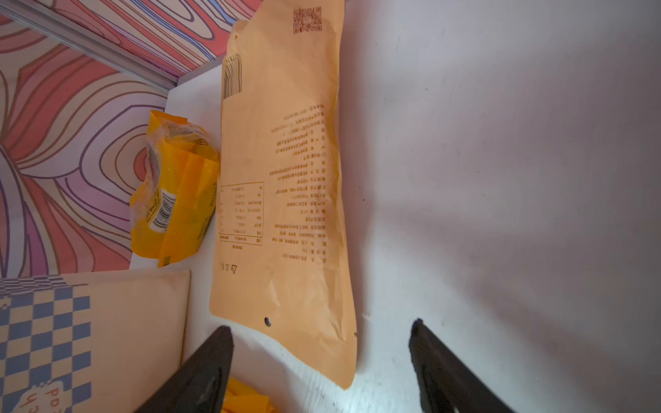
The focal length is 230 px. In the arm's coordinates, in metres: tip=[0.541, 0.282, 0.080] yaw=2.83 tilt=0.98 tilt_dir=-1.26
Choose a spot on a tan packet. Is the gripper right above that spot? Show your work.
Tan packet: at (281, 265)
Where the gripper would land: (378, 317)
Gap right in the picture ≈ -0.067 m
Gap up in the picture ≈ 0.030 m
Picture right, in the arm's axes = (cos(yaw), sin(yaw)) = (cos(2.83), sin(2.83)) = (-0.952, 0.307)
Picture up, in the arm's axes = (-sin(yaw), cos(yaw)) = (-0.307, -0.952)
Move = gap right · picture right + gap up · picture up = -0.067 · (-0.952, 0.307) + 0.030 · (-0.307, -0.952) = (0.055, -0.049) m
New position = tip + move = (0.541, 0.282) + (0.055, -0.049) = (0.596, 0.233) m
Length of the move = √(0.055² + (-0.049)²) = 0.074 m
Lined up (within 0.02 m)? 0.074 ≥ 0.02, so no
